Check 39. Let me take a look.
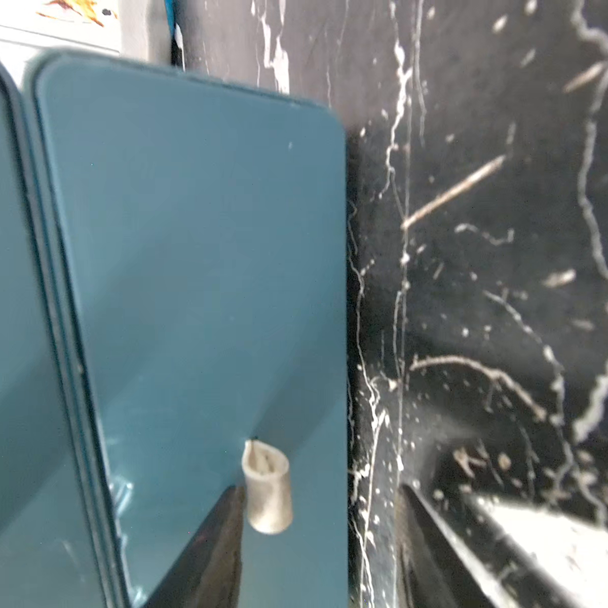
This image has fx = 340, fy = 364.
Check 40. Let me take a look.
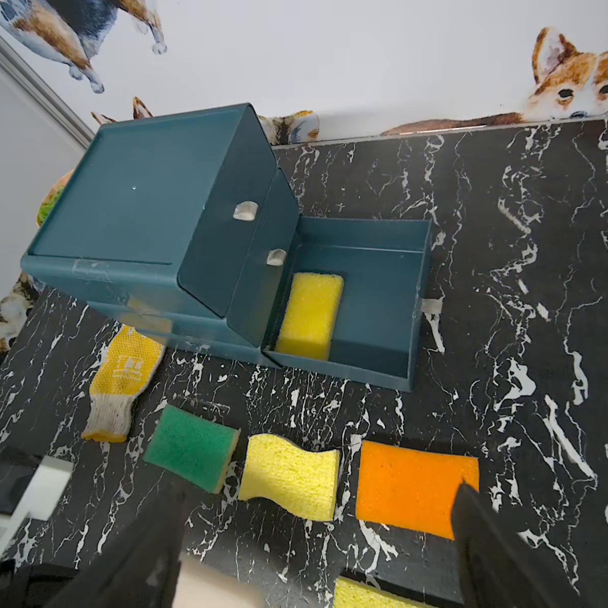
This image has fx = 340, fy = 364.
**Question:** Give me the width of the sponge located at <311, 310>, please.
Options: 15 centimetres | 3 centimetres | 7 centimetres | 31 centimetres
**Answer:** 7 centimetres

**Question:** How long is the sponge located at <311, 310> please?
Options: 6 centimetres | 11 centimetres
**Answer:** 11 centimetres

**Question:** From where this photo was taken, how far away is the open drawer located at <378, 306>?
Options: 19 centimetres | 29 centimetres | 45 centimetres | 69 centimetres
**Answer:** 45 centimetres

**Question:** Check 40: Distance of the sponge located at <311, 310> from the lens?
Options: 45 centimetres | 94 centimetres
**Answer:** 45 centimetres

